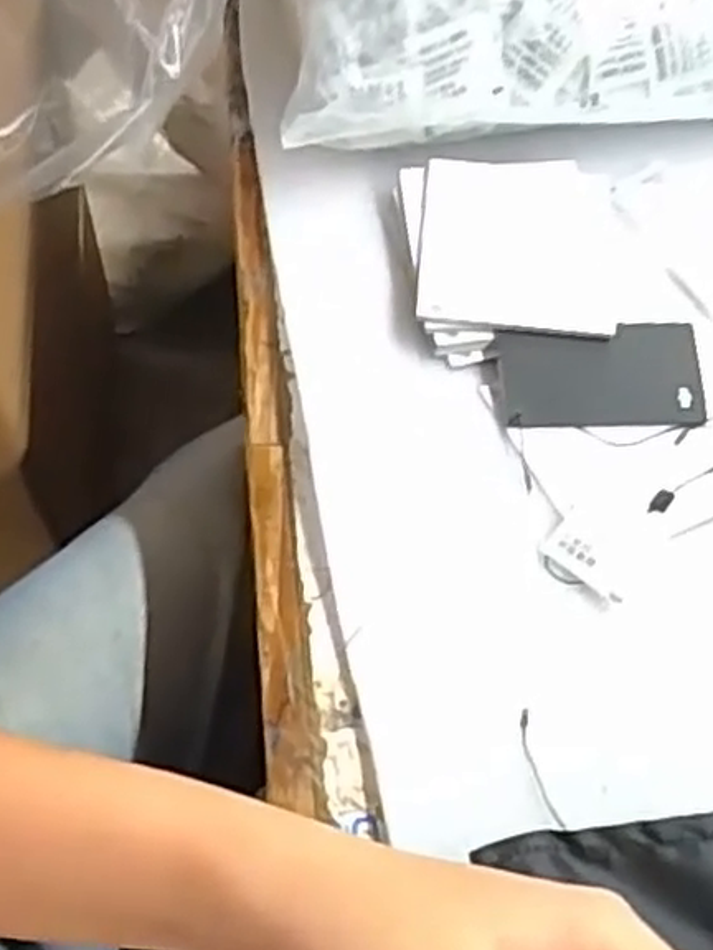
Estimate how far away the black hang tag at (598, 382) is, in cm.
49.6
